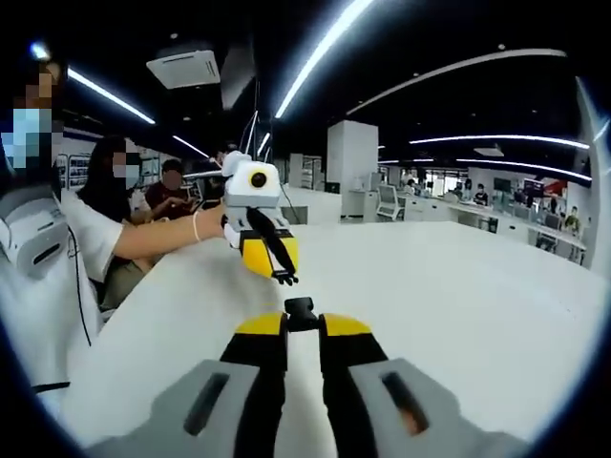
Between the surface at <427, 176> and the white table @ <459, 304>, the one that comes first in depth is the white table @ <459, 304>.
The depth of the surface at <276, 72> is 269 centimeters.
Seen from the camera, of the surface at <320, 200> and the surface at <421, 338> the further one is the surface at <320, 200>.
